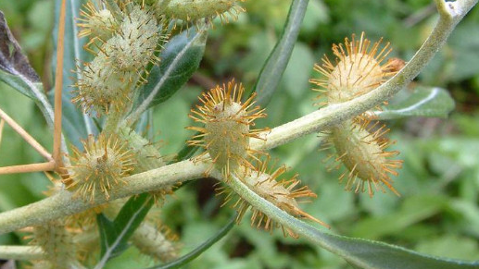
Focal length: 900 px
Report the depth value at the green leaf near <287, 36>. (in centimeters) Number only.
14.0
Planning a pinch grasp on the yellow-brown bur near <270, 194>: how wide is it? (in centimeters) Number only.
0.8
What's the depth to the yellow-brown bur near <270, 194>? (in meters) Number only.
0.117
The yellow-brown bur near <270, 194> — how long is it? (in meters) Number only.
0.014
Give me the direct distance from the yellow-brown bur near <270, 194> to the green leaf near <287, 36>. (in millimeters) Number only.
33
